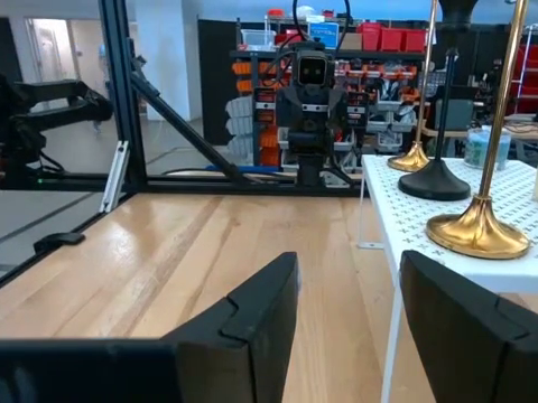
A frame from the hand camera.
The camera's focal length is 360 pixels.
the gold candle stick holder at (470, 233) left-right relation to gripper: Right.
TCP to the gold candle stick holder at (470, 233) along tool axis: 12.1 cm.
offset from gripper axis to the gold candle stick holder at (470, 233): Right by 9.2 cm, then down by 4.6 cm.
